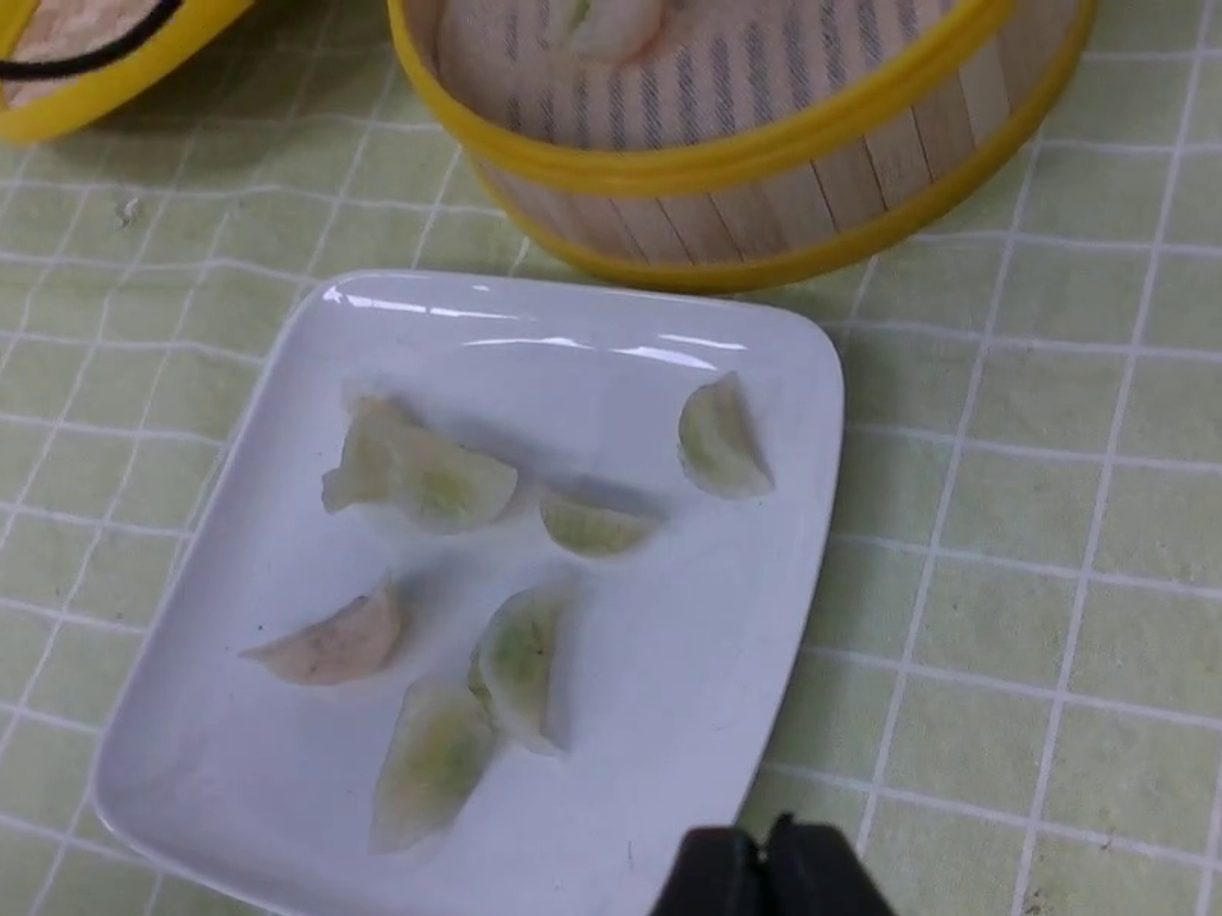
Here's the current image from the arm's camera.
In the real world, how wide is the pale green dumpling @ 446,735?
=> My estimate is 30 mm.
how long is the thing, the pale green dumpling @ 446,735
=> Somewhere around 54 mm.
